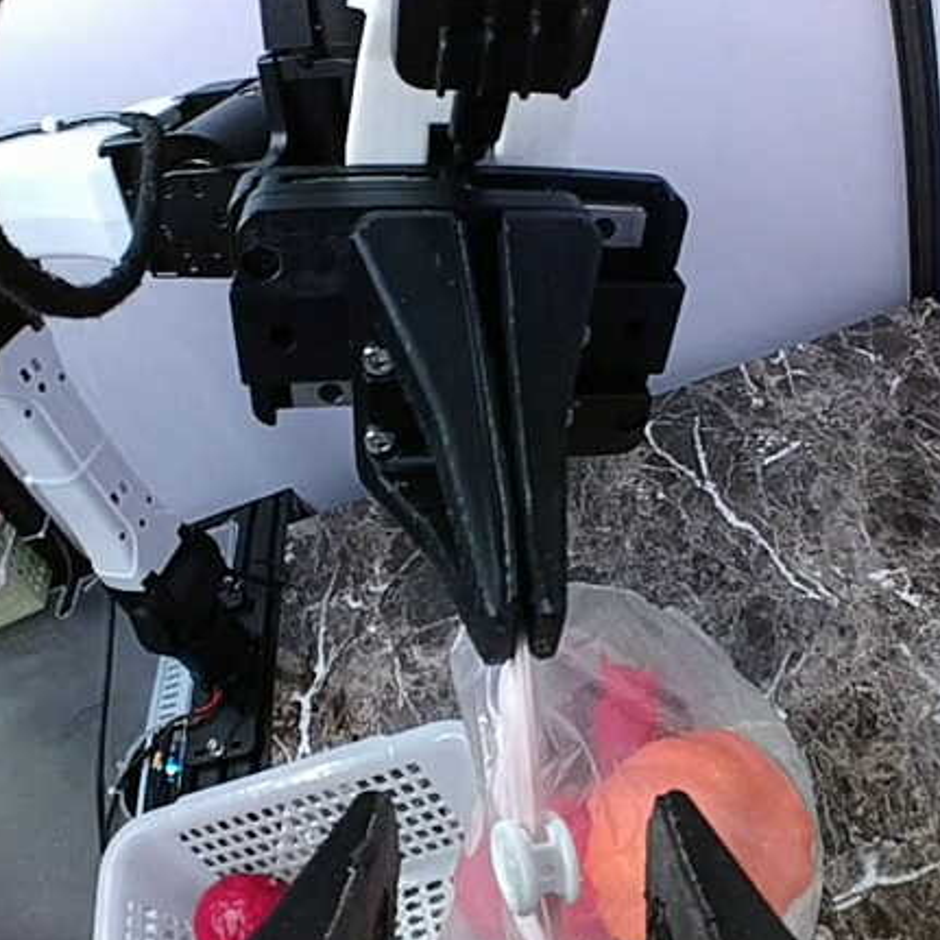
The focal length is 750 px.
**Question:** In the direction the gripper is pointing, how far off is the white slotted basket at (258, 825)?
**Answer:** 18.2 centimeters.

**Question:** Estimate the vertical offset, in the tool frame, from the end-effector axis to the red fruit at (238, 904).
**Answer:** Down: 29.2 centimeters.

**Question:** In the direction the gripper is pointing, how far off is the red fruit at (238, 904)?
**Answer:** 13.8 centimeters.

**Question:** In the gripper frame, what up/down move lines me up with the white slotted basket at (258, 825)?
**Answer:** Down: 27.1 centimeters.

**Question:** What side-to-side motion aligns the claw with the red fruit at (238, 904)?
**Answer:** Left: 15.9 centimeters.

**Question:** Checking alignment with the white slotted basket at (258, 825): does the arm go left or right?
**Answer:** Left.

